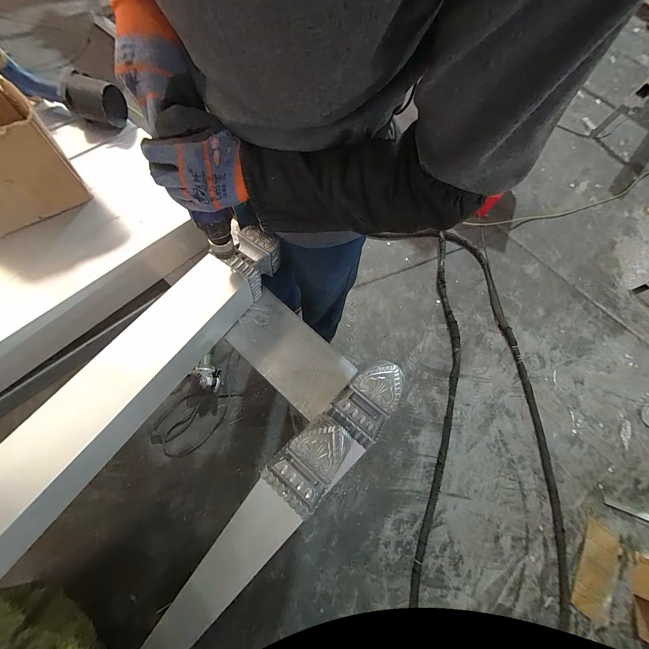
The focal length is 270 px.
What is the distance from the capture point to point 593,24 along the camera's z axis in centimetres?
14.8

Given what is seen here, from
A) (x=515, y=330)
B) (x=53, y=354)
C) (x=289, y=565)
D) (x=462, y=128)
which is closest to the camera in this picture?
(x=462, y=128)

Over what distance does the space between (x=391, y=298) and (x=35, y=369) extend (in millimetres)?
1283

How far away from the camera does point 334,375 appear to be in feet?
1.952

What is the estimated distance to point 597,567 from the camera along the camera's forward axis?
99.4 centimetres

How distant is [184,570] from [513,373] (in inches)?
60.53

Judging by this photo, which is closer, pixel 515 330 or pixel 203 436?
pixel 203 436

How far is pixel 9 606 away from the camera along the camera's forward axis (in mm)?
711

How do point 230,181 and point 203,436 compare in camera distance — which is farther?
point 203,436

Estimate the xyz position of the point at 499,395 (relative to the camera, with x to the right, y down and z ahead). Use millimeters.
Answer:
(793, 321, 1242)

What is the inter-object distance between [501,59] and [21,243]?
77.6cm

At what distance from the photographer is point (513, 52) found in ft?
0.560

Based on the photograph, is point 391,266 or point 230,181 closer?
point 230,181

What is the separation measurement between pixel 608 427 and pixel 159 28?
182.0 centimetres

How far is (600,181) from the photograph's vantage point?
5.889ft

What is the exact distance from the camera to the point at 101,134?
0.653 metres

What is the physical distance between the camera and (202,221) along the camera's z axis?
1.368ft

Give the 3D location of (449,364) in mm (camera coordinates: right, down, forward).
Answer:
(587, 188, 1290)

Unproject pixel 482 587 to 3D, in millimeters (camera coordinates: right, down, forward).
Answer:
(555, 925, 965)

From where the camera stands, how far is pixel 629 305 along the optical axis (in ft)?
4.637

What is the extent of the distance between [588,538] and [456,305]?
1029mm

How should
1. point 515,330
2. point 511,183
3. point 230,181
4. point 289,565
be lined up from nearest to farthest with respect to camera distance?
point 511,183 → point 230,181 → point 289,565 → point 515,330

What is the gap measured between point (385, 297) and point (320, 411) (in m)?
0.967
